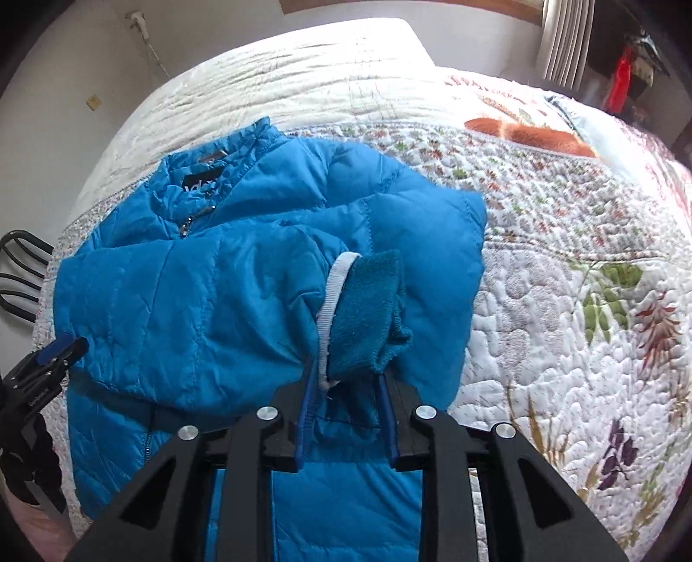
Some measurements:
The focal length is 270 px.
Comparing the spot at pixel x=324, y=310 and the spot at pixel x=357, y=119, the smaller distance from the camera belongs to the spot at pixel x=324, y=310.
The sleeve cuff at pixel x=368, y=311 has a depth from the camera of 12.2 cm.
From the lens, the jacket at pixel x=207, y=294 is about 16.4 cm away.
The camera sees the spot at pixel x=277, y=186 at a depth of 21.2 cm.
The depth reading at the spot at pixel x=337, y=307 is 13.4 cm.
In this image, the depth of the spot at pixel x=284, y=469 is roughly 6.2 cm.
